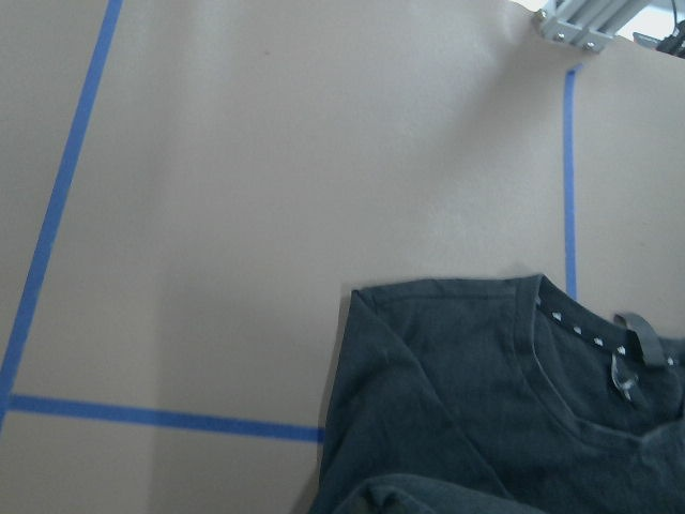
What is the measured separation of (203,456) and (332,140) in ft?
0.82

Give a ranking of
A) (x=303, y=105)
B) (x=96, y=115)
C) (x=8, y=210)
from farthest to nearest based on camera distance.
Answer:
(x=303, y=105)
(x=96, y=115)
(x=8, y=210)

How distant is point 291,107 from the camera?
39.8 centimetres

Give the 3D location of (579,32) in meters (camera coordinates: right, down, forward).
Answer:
(0.219, -0.210, 0.459)

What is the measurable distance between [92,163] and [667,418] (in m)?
0.48

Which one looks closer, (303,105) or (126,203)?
(126,203)

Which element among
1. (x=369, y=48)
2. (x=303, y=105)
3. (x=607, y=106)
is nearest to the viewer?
(x=303, y=105)

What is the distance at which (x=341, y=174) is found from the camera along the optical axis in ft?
1.29

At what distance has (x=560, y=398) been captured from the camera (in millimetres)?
383

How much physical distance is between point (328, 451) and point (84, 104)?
0.30 m

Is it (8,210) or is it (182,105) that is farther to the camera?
(182,105)

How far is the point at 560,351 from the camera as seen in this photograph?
0.40 meters

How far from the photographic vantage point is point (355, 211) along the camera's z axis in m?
0.39

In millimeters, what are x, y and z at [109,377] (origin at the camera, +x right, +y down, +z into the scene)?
(-151, 76, 321)

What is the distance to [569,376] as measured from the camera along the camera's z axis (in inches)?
15.45

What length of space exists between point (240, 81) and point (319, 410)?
0.847 ft

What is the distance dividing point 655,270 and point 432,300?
0.22 m

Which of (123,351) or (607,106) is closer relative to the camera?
(123,351)

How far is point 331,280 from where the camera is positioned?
1.218ft

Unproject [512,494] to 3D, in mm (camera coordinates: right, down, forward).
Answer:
(121, 168, 356)

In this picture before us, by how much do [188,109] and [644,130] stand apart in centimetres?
41.9

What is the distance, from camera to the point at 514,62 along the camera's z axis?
0.46 meters

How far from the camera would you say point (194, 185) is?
365 mm
